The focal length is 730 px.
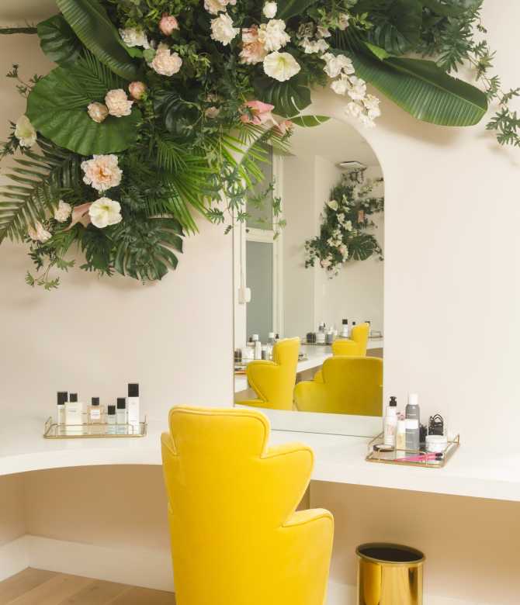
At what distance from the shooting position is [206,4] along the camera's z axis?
2.62 metres

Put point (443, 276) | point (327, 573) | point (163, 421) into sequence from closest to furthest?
point (327, 573)
point (443, 276)
point (163, 421)

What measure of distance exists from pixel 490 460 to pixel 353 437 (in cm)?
56

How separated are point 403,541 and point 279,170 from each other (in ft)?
5.28

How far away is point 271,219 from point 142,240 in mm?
556

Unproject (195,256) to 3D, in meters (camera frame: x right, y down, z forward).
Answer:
(-0.28, -0.20, 3.22)

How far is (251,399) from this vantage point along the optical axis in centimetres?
314

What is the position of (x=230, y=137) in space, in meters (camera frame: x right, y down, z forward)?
(-0.12, -0.67, 2.96)

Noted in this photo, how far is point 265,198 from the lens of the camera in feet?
10.1

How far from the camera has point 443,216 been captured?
2775 millimetres

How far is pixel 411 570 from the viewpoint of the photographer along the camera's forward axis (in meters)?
2.72

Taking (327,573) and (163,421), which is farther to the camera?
(163,421)

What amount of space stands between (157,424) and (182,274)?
0.68m

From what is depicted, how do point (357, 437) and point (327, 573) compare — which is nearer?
point (327, 573)

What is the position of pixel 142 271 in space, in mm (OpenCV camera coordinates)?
(-514, -134, 3174)

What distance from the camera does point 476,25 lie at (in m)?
2.69

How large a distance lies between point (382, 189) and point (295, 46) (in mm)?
641

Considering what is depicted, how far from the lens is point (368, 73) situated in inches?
107

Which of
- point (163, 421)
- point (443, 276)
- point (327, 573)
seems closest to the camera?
point (327, 573)

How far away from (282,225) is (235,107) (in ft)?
1.78

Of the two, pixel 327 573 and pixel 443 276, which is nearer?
pixel 327 573

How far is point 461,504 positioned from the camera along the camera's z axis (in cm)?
285

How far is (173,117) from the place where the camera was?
9.32ft
